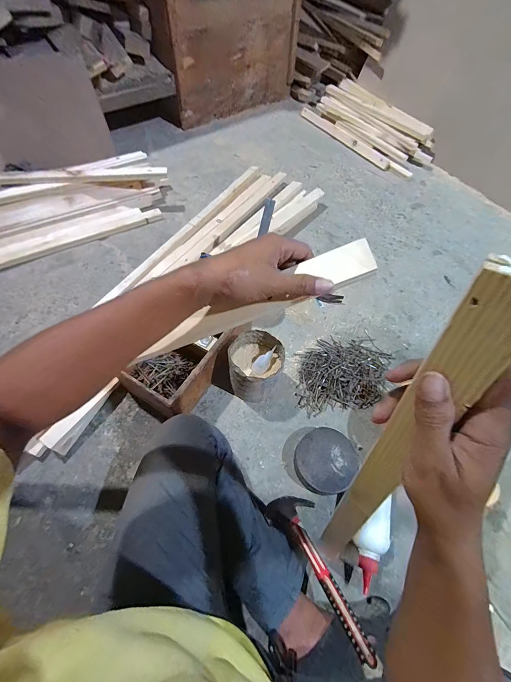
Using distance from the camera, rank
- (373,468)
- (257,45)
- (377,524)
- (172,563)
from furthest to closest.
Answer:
(257,45)
(377,524)
(172,563)
(373,468)

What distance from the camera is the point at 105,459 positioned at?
26.77 inches

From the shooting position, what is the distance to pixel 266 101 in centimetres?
170.2

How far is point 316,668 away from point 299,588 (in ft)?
0.321

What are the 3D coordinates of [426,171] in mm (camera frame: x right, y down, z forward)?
(801, -792, 1408)

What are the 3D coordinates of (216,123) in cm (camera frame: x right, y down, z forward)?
(-19.9, -110.7, 153.7)

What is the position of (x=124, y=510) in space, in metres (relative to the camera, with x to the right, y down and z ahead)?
(-0.231, 0.297, 0.530)

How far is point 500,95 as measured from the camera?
1302mm

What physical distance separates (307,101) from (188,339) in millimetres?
2042

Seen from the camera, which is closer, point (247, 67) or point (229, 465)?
point (229, 465)

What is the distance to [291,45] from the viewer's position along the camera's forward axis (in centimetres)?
159.1

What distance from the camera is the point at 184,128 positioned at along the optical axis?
4.914 feet

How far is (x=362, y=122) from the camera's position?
5.113ft

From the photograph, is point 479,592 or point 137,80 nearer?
point 479,592

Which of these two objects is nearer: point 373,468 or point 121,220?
point 373,468

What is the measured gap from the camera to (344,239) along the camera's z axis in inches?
44.04

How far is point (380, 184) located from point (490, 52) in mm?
687

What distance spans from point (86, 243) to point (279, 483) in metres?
0.972

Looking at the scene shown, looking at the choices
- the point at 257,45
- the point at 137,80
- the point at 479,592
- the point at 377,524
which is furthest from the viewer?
the point at 257,45

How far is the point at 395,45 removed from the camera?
150.0 cm

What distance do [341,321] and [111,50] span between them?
1.411 meters

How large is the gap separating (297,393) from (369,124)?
1.532 meters

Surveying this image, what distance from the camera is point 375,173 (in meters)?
1.386
